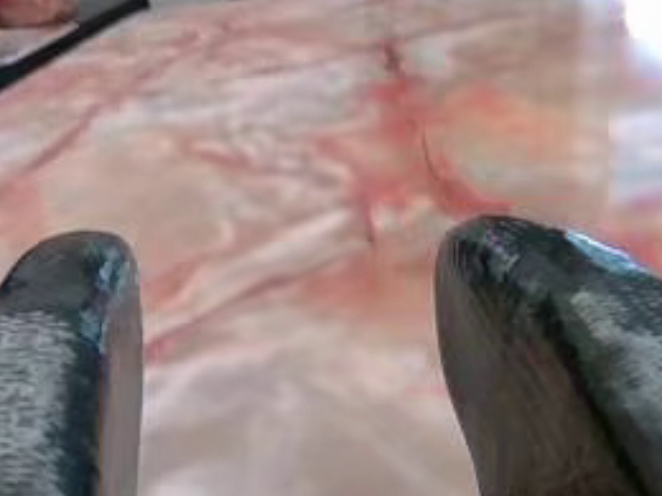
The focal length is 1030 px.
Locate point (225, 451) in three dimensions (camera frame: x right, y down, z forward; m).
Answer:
(-0.035, 0.068, 0.340)

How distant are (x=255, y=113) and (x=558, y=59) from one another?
20.4 centimetres

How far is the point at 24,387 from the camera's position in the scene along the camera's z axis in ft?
0.210

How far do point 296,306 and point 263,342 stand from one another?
0.032 m

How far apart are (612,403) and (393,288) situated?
0.372 metres

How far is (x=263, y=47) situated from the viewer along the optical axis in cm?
89.6

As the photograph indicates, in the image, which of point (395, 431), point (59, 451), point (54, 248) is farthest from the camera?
point (395, 431)

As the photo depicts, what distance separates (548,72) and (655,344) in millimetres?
657

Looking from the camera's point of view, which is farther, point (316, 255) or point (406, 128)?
point (406, 128)

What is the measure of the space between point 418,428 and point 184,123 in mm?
424

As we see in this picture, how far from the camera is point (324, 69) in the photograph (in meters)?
0.791

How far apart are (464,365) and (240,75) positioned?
0.738 meters

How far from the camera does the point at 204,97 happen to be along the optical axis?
0.775 meters

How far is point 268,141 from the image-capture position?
651mm

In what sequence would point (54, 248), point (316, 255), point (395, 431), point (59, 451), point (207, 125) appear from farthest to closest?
point (207, 125) → point (316, 255) → point (395, 431) → point (54, 248) → point (59, 451)

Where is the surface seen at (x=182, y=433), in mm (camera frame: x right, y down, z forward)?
(-52, 64, 352)

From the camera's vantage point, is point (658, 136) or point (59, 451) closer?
point (59, 451)

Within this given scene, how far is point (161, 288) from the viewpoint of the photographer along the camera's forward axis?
1.537ft

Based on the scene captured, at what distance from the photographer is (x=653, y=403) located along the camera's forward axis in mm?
65

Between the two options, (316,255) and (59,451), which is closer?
(59,451)

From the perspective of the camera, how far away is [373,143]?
2.022 ft

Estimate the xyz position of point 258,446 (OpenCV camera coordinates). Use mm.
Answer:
(-24, 66, 340)

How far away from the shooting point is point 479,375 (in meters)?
0.090
